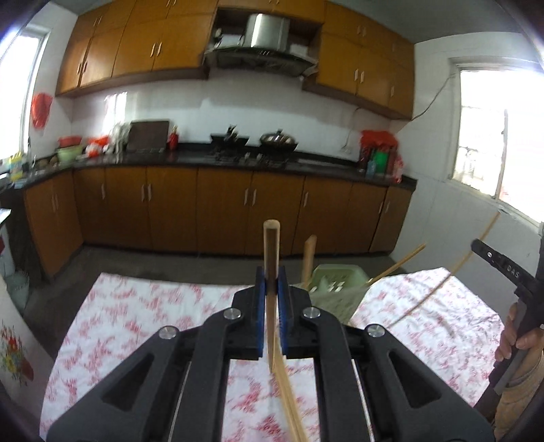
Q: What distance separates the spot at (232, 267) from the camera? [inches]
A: Looks like 62.4 in.
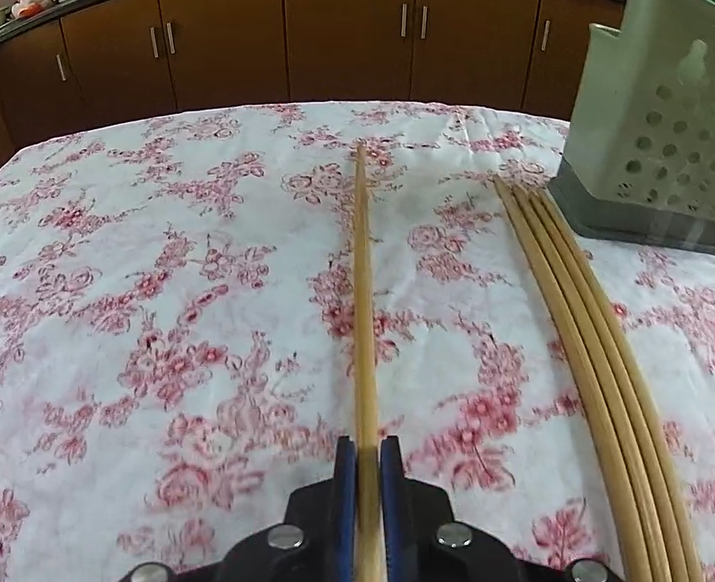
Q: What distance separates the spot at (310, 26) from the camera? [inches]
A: Looks like 45.1 in.
